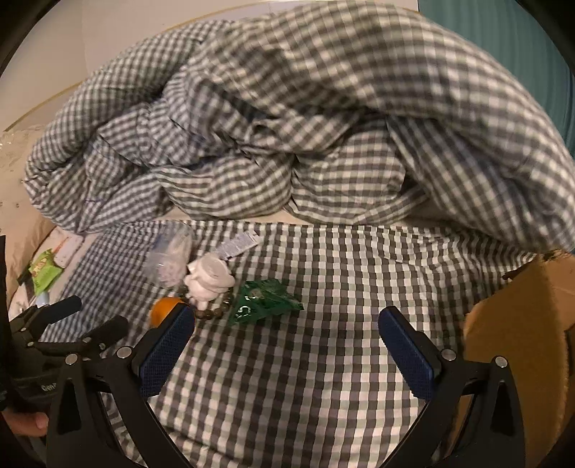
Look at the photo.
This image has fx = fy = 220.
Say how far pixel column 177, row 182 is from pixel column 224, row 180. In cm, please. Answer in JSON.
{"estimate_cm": 9.7}
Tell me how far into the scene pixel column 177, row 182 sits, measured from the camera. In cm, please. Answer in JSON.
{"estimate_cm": 35.6}
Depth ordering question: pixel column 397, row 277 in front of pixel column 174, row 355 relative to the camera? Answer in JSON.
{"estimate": false}
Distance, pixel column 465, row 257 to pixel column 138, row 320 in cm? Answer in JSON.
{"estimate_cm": 47.6}
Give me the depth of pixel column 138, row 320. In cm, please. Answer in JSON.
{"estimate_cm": 25.0}
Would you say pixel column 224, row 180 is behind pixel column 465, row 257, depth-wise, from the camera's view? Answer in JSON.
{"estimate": true}
